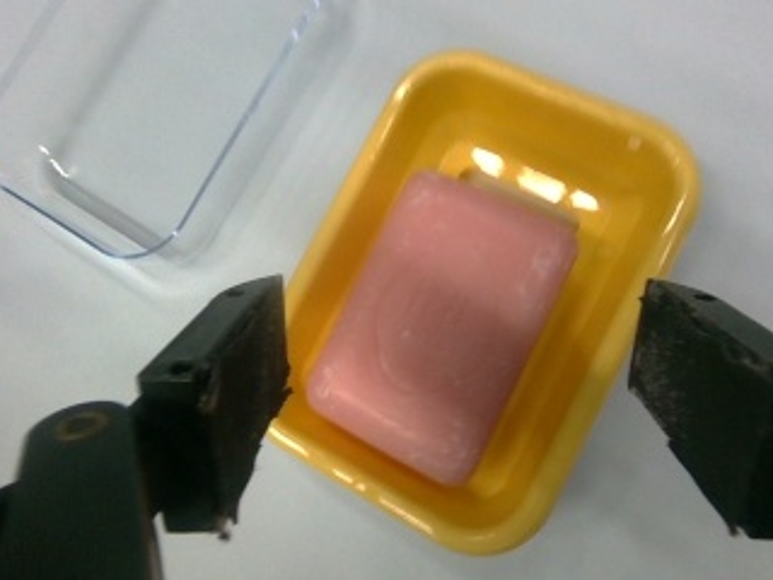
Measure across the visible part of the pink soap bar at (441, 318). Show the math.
True size ~ 5.0 cm
Opposite edges: (358, 277), (525, 360)
Size in the image = sqrt((525 - 358)**2 + (360 - 277)**2) = 186 px
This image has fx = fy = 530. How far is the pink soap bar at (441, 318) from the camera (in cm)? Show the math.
Depth = focal length * true size / size in the image = 530 * 5.0 / 186 = 14.2 cm
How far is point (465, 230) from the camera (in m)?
0.143
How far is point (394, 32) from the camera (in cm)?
20.0
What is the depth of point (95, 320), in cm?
20.5
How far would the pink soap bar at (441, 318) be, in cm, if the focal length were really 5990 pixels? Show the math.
Depth = focal length * true size / size in the image = 5990 * 5.0 / 186 = 161.0 cm
